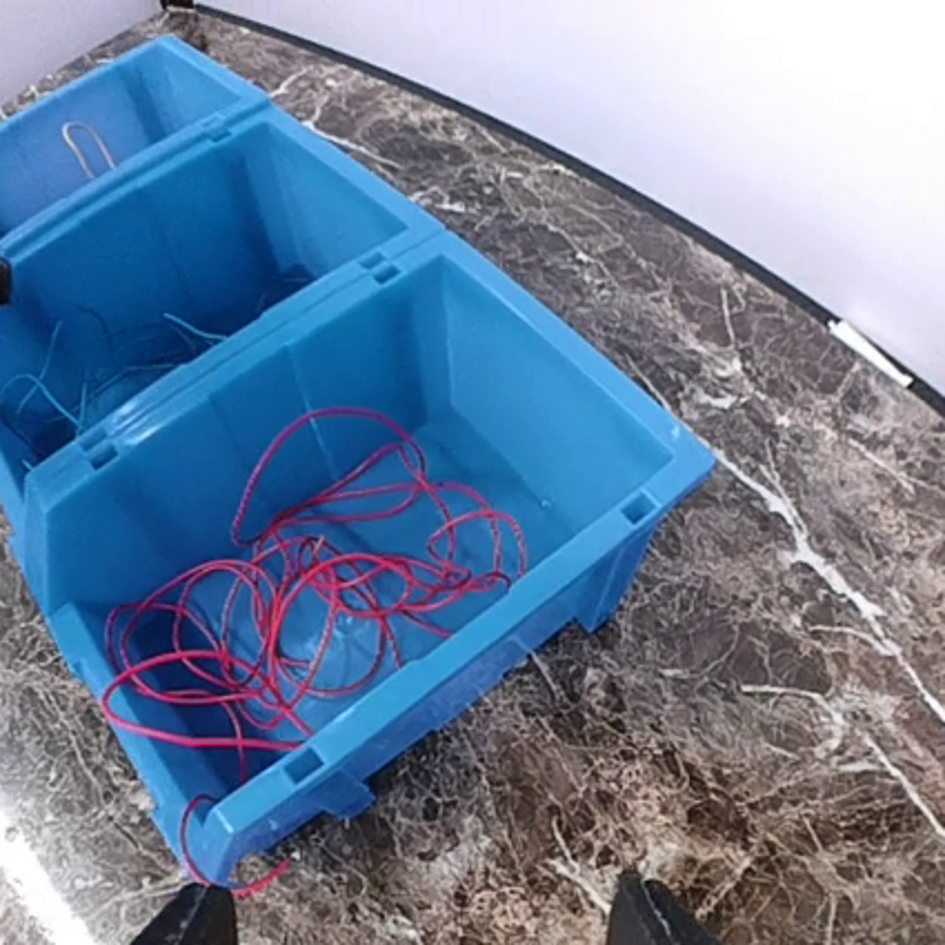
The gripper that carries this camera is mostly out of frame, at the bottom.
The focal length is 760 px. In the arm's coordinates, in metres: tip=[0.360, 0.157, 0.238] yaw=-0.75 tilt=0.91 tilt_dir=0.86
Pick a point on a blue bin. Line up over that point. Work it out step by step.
Blue bin: pixel (432, 343)
Where the gripper would land: (450, 901)
Gap right in the image ≈ -0.004 m
Gap up in the image ≈ 0.239 m
Image right, in the arm's axes = (cos(yaw), sin(yaw)) = (cos(-0.75), sin(-0.75)) = (0.732, -0.682)
Image up, in the arm's axes = (-sin(yaw), cos(yaw)) = (0.682, 0.732)
Move = gap right × image right + gap up × image up = -0.004 × (0.732, -0.682) + 0.239 × (0.682, 0.732) = (0.160, 0.178) m
Goal = tip + move = (0.360, 0.157) + (0.160, 0.178) = (0.520, 0.335) m
Length of the move = √(0.160² + 0.178²) = 0.239 m
Already lined up (within 0.02 m)? 0.239 ≥ 0.02, so no
